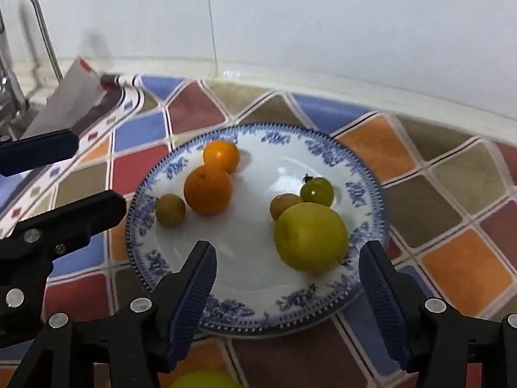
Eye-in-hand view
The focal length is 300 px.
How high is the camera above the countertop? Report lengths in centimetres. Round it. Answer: Approximately 20 cm
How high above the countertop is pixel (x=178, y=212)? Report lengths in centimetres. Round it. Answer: Approximately 2 cm
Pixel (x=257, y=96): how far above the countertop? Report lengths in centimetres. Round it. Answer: Approximately 4 cm
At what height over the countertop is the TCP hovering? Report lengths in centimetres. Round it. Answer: Approximately 9 cm
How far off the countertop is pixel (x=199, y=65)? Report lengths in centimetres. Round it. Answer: Approximately 5 cm
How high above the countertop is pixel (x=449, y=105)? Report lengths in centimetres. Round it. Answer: Approximately 6 cm
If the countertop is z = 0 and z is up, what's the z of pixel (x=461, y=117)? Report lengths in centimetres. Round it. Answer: Approximately 5 cm
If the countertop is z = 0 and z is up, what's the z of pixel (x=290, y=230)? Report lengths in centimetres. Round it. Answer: Approximately 4 cm
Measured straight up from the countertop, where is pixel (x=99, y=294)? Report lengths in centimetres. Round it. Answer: Approximately 0 cm
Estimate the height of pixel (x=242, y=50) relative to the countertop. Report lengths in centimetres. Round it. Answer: Approximately 8 cm
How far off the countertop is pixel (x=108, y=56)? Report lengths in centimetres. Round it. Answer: Approximately 6 cm
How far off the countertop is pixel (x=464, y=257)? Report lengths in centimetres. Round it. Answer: Approximately 0 cm
